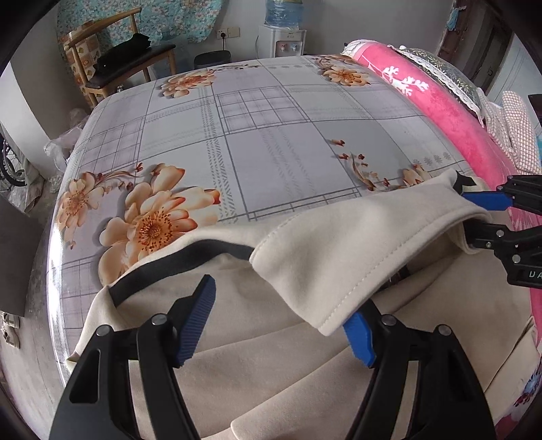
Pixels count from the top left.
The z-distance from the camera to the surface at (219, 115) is 21.8 cm.
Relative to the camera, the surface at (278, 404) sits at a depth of 8.5 cm.
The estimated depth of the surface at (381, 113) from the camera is 24.2 cm.
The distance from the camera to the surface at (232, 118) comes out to 21.5 cm.
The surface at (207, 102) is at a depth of 23.3 cm.
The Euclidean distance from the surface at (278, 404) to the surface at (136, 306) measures 11.1 cm.
